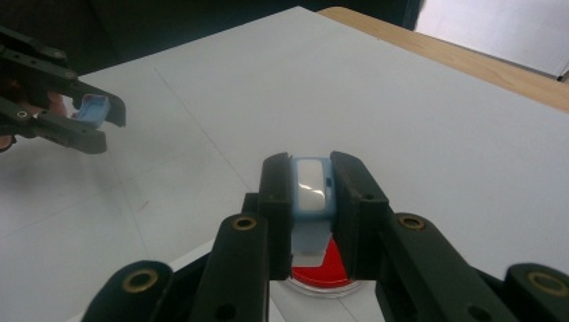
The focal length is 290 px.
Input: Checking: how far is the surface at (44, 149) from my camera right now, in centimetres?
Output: It's 30.7 cm away.
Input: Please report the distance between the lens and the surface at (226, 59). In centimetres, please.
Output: Looks like 41.7 cm.
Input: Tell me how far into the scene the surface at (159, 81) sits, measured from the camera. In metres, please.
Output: 0.390 m, roughly.
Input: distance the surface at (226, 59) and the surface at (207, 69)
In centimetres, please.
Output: They're about 3.3 cm apart.
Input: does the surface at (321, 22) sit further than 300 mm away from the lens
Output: yes
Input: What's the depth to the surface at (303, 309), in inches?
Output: The depth is 7.1 in.
